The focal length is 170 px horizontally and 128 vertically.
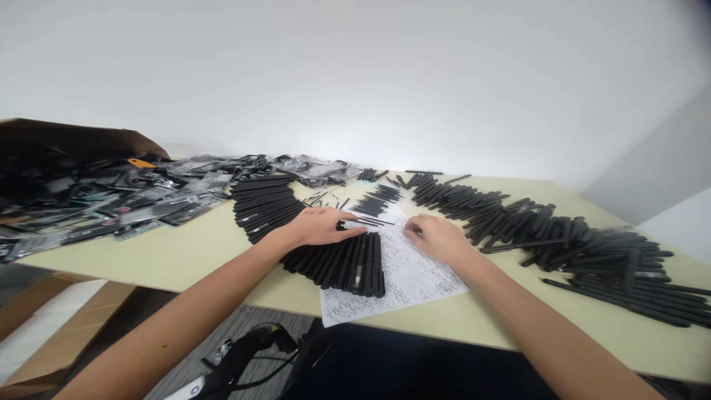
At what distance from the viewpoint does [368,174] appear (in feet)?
2.08

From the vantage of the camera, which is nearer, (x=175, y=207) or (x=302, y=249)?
(x=302, y=249)

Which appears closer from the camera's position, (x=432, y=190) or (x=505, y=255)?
(x=505, y=255)

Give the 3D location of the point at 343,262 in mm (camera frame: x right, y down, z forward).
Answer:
(-30, 136, 280)

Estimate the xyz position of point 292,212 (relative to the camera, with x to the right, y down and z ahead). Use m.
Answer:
(-0.163, 0.045, 0.405)

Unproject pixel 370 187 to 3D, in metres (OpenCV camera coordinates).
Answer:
(0.027, -0.043, 0.546)

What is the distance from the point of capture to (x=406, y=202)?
0.47 metres

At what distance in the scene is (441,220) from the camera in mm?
300

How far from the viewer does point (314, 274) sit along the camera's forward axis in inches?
10.25

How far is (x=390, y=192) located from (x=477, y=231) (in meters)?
0.25

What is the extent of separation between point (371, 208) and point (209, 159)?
68.9cm

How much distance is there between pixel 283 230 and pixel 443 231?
253mm

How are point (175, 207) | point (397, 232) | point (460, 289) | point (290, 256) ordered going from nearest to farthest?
point (460, 289)
point (290, 256)
point (397, 232)
point (175, 207)

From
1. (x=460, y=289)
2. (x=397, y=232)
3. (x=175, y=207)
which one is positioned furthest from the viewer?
(x=175, y=207)

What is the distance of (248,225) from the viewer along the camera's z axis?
0.36 m

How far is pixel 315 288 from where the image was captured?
25.6 cm

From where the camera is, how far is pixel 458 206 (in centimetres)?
43.9

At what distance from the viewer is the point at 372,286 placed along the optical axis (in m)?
0.24

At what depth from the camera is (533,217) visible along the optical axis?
0.39 meters

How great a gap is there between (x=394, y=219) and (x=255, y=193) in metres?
0.38

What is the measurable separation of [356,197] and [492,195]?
38.1 cm

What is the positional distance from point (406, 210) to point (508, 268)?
22.9cm
